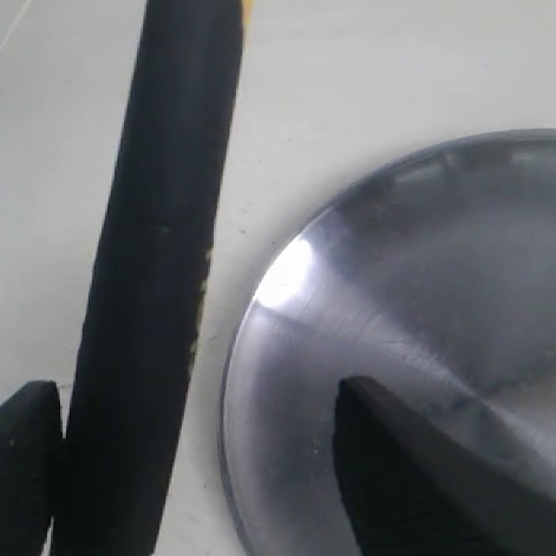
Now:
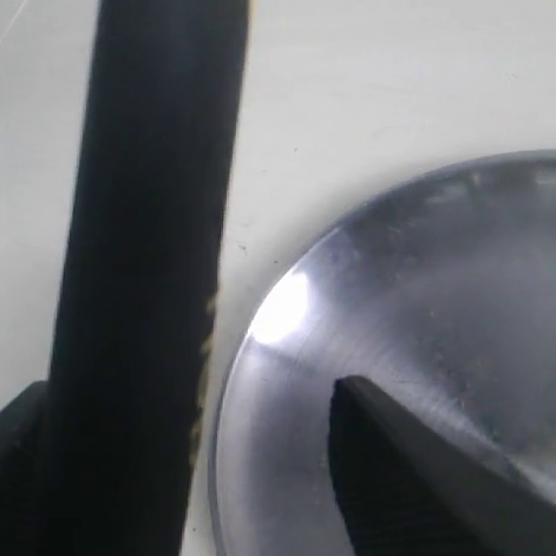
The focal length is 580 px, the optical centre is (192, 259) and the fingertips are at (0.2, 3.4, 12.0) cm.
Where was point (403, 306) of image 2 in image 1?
[389, 275]
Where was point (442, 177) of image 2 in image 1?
[424, 158]
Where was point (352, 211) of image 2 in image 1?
[342, 192]
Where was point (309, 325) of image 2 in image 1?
[309, 290]
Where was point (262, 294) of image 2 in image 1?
[262, 271]
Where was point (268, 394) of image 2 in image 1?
[271, 355]
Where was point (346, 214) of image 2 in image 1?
[336, 195]
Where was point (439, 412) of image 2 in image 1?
[422, 365]
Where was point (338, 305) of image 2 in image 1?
[331, 275]
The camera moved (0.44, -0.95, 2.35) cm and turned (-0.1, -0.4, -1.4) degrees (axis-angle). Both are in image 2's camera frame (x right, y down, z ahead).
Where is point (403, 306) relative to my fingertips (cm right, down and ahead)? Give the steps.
Match in image 1: (389, 275)
Lens distortion: small
Without the rotation = (389, 275) rotated by (0.1, 0.4, 1.4) degrees = (393, 279)
Shift in y = 279 − 306 = -27 px
Pixels from centre = 279 − 259 = 20 px
Depth = (focal length × move down − pixels from centre × move ahead) ÷ shift = (580 × (-0.95) − 20 × 2.35) ÷ (-27) = (-551 − 47) ÷ (-27) = -598 ÷ (-27) = 22.1 cm
Right of the camera = (x − centre x) × depth ÷ focal length = (403 − 192) × 22.1 ÷ 580 = 8.0 cm
Down from the camera = (y − centre y) × depth ÷ focal length = (306 − 259) × 22.1 ÷ 580 = 1.8 cm
From the fingertips = (right, down, depth) − fingertips = (8.0, 1.8, 22.1) − (0.2, 3.4, 12.0) = (7.8, -1.6, 10.1) cm
Is that point where the fingertips would close? no
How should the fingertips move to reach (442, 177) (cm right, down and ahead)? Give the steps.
Match in image 1: (424, 158)
Lens distortion: small
Without the rotation = (424, 158) rotated by (0.1, 0.4, 1.4) degrees = (431, 162)
Shift in y = 162 − 177 = -15 px
Pixels from centre = 162 − 259 = -97 px
Depth = (focal length × move down − pixels from centre × move ahead) ÷ shift = (580 × (-0.95) − (-97) × 2.35) ÷ (-15) = (-551 − (-227.95)) ÷ (-15) = -323.05 ÷ (-15) = 21.5 cm
Right of the camera ≈ 9.1 cm
Down from the camera ≈ -3.0 cm
From the fingertips = (right, down, depth) − fingertips = (9.1, -3.0, 21.5) − (0.2, 3.4, 12.0) = (8.9, -6.4, 9.5) cm
Is that point where the fingertips would close? no
